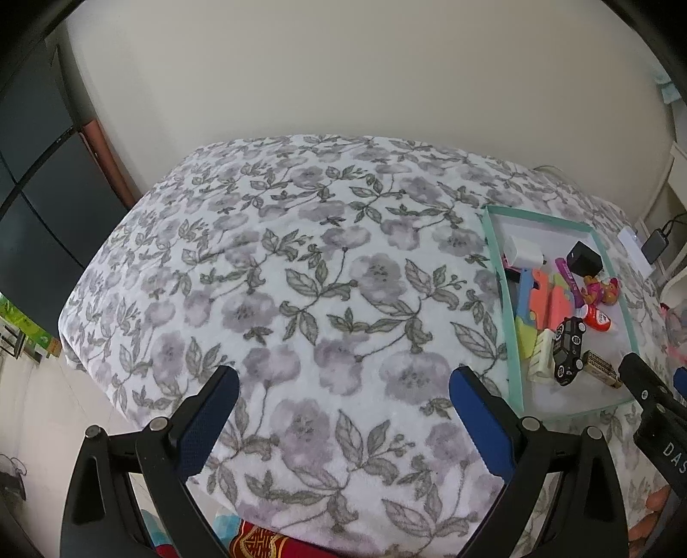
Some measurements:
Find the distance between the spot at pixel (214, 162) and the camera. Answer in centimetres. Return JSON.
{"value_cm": 57.5}
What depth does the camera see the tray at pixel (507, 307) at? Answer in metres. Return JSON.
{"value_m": 0.249}
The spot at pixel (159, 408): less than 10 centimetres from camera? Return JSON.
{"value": false}
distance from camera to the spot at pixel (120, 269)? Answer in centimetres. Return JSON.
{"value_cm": 40.0}
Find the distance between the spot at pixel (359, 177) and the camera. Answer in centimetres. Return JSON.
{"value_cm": 43.0}
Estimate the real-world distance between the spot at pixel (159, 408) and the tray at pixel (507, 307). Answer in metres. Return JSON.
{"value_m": 0.427}
